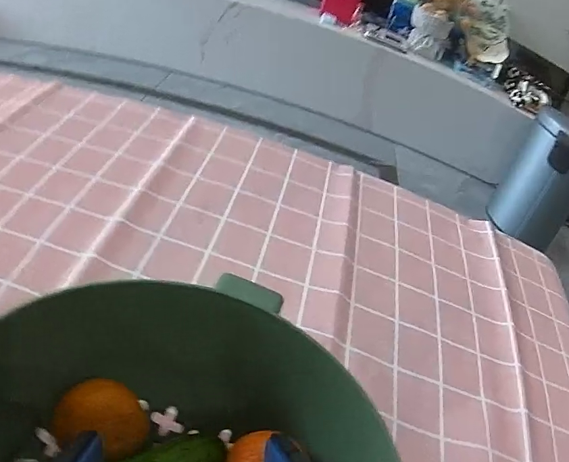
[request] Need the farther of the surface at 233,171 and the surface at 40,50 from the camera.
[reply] The surface at 40,50 is further away.
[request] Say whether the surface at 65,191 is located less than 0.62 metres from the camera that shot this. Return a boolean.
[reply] True
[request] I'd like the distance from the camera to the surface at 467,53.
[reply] 1.63 metres from the camera.
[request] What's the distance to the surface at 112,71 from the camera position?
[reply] The camera is 1.58 metres from the surface at 112,71.
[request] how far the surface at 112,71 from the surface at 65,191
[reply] I get 1.36 metres.
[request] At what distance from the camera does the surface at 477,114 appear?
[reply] About 1.58 metres.
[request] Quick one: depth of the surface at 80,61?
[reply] Depth: 1.59 metres.
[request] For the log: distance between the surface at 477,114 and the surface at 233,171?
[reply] Estimated: 1.36 metres.
